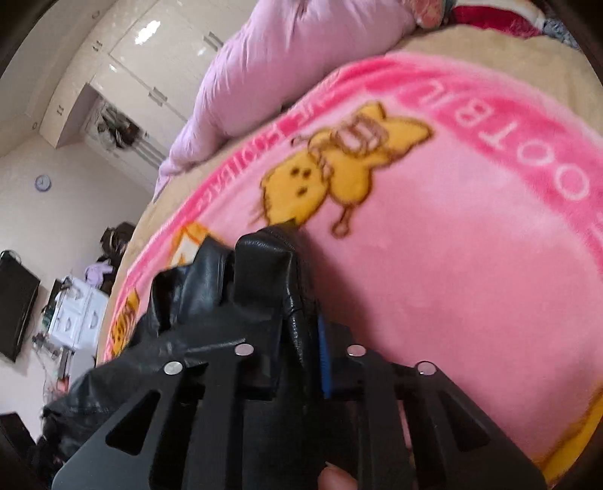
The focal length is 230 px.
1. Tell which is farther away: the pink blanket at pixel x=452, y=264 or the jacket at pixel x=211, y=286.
The jacket
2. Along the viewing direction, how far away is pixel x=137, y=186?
277.5 centimeters
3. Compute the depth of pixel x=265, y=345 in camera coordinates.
8.1 centimeters
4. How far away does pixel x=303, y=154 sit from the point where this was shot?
28.4 centimeters
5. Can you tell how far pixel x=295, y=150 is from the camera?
30.6 centimeters
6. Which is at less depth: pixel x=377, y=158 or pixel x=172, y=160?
Pixel x=377, y=158
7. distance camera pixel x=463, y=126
14.5 centimeters
